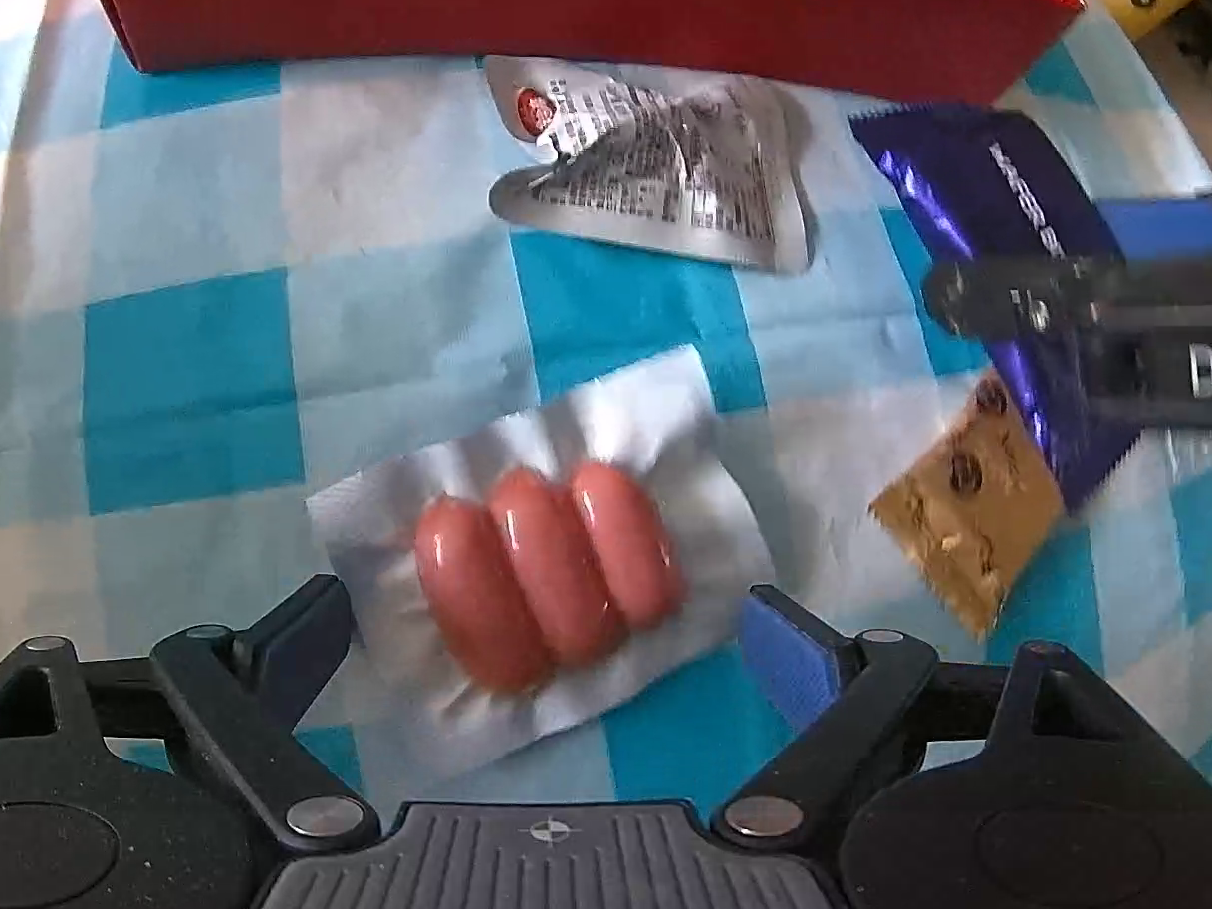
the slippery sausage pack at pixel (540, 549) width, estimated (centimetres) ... 9
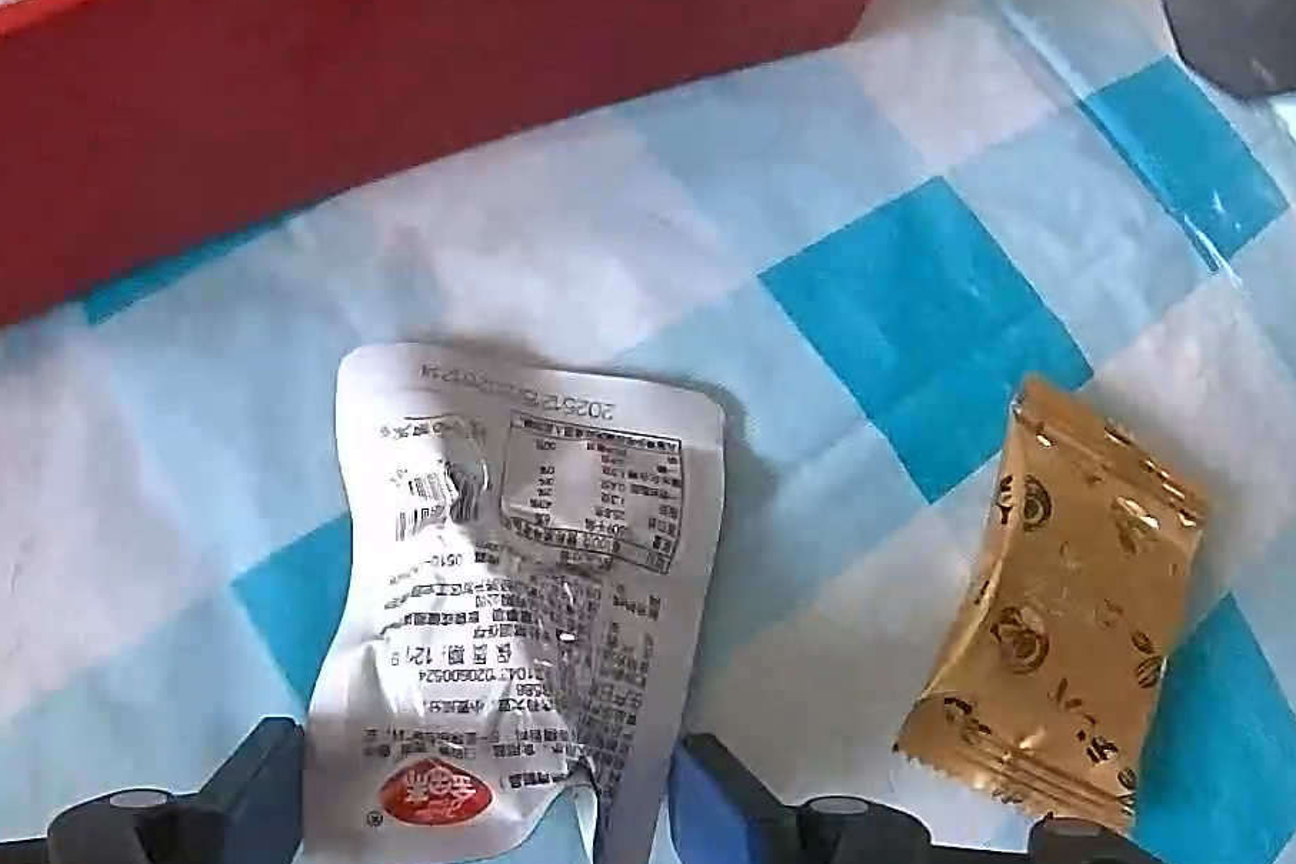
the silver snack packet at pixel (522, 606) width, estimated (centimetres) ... 6
